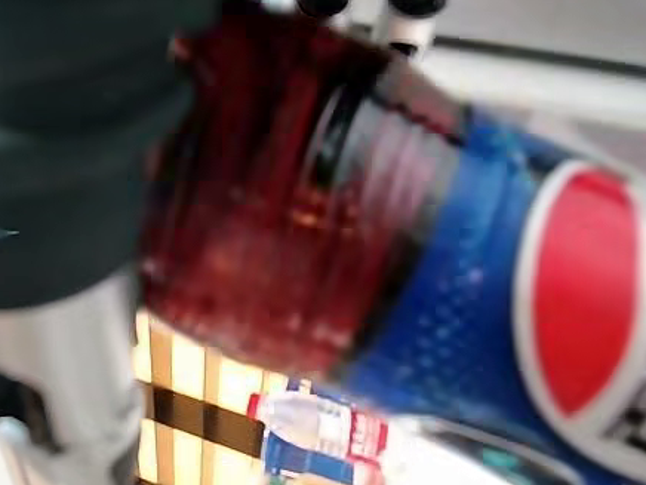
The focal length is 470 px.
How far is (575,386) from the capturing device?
0.073 metres

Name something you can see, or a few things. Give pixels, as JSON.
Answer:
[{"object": "blue label", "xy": [596, 322]}]

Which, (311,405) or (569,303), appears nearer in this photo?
(569,303)

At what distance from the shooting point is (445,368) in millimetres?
76

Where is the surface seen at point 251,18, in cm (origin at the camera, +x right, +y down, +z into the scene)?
(-1.2, -3.7, 7.5)

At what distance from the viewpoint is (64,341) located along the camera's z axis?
0.201ft

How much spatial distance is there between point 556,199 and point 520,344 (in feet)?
0.071

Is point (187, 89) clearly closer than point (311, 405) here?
Yes

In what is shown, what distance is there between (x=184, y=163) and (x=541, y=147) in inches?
2.25

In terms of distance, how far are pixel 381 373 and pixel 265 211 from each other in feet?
0.104

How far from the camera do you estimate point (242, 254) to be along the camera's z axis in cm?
7.2

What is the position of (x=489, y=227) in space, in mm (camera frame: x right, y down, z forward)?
(24, -2, 73)

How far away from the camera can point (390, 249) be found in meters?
0.073

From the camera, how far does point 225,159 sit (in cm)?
7.0

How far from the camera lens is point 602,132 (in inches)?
7.14

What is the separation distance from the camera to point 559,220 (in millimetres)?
73

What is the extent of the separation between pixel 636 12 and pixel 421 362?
0.175 m

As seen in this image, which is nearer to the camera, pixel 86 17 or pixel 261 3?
pixel 86 17
